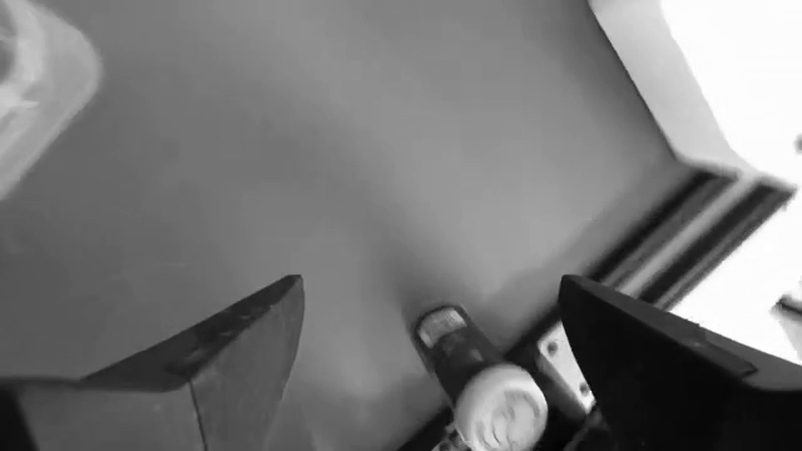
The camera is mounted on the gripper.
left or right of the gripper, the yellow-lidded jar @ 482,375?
Right.

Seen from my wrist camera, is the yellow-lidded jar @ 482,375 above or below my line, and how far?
Down 10.6 cm.

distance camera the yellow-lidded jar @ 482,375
Approx. 23.1 cm.

